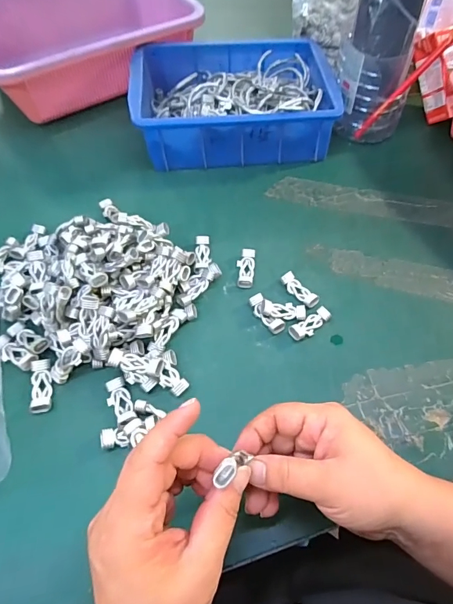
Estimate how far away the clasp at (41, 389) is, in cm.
32.6
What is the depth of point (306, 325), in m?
0.37
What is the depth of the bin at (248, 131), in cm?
50.6
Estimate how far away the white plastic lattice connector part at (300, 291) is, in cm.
39.0
